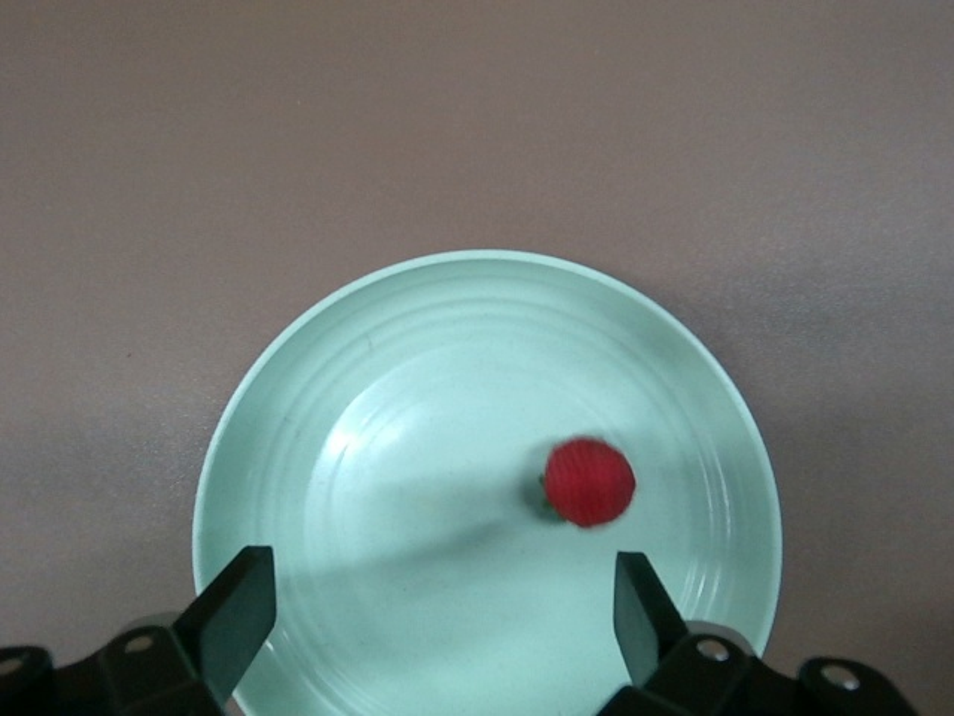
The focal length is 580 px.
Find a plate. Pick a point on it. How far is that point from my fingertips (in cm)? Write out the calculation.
Where the fingertips would meet: pixel (445, 583), depth ≈ 16.4 cm
Plate: pixel (374, 375), depth ≈ 21.4 cm
Forward = object depth − fingertip depth = 21.4 − 16.4 = 5.0 cm
Right of the fingertips ≈ -2.9 cm
Down from the fingertips ≈ -5.8 cm
Straight-line distance = √(forward² + right² + down²) = √(5.0² + (-2.9)² + (-5.8)²) = 8.2 cm
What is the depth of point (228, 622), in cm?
12.3
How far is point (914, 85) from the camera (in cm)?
22.2
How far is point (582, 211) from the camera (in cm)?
22.1
